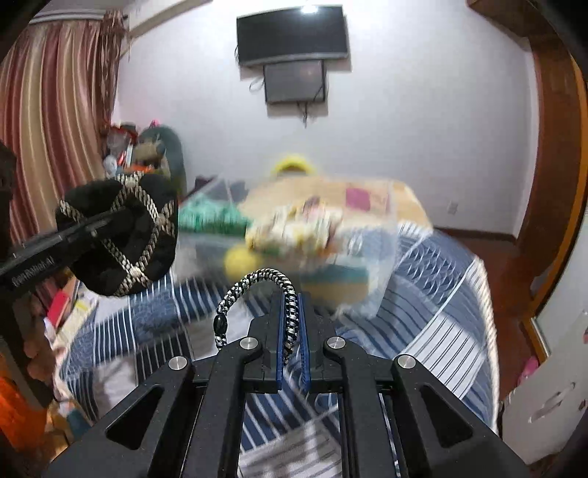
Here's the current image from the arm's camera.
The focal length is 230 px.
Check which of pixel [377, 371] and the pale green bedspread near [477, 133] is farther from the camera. pale green bedspread not found
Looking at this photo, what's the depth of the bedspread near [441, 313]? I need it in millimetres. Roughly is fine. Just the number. 174
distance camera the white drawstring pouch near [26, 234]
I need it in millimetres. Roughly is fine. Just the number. not in the image
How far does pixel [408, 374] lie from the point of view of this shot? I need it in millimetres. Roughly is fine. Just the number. 58
